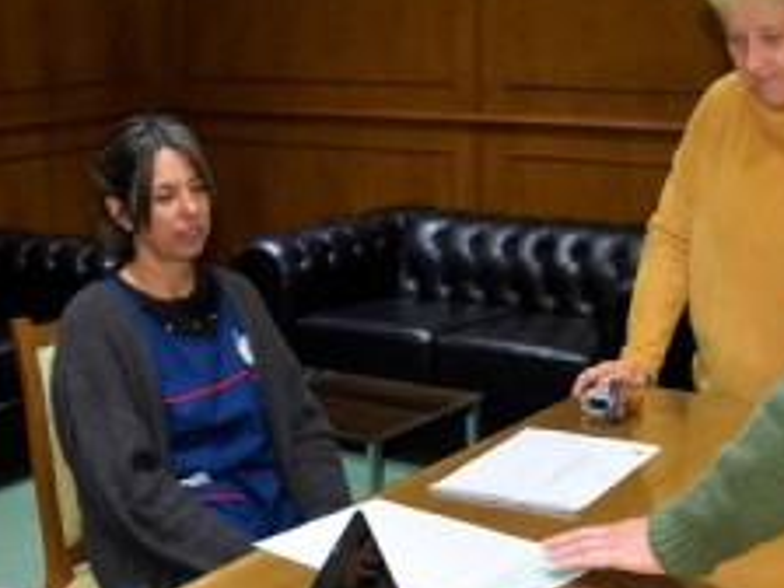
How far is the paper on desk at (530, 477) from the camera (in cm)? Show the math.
Endpoints: (430, 491), (658, 447)
Physical size ≈ 34.2 cm
Size in pixels = √((658 - 430)² + (491 - 447)²) = 232 px
Focal length ≈ 1590 px
Depth = focal length × physical size / size in pixels = 1590 × 34.2 / 232 = 234.4 cm
